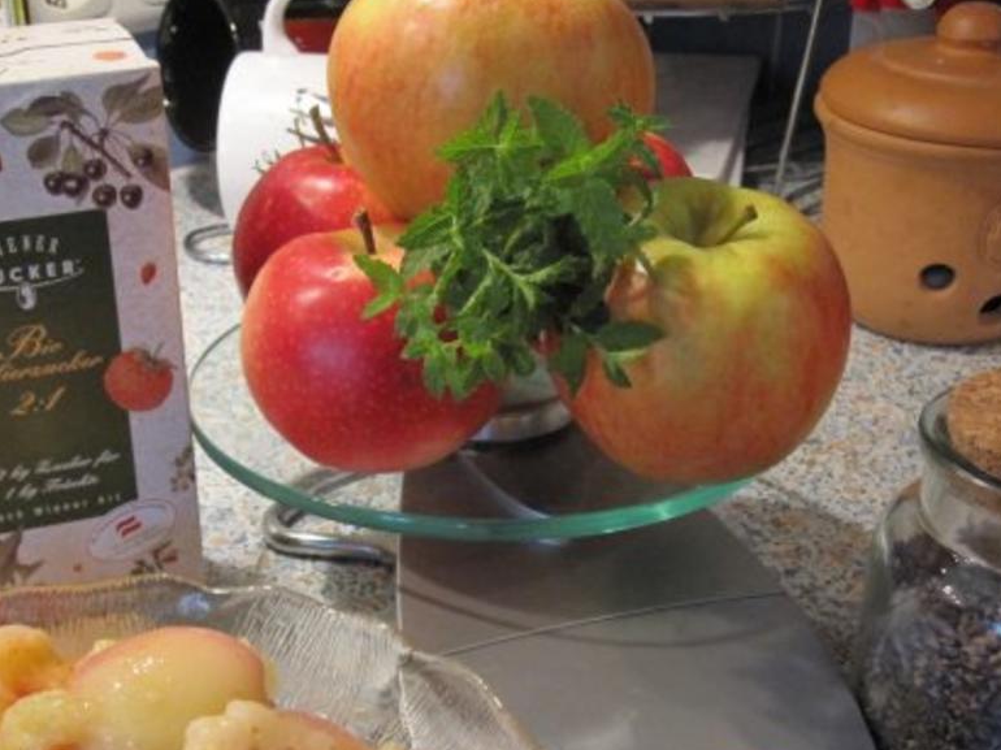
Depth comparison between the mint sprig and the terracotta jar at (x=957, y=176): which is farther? terracotta jar
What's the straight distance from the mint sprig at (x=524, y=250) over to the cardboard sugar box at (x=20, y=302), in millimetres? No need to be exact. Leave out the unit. 137
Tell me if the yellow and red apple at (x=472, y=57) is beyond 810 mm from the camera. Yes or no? No.
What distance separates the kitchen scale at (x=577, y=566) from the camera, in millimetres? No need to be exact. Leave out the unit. 686
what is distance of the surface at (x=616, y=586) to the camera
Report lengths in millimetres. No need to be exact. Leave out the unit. 677
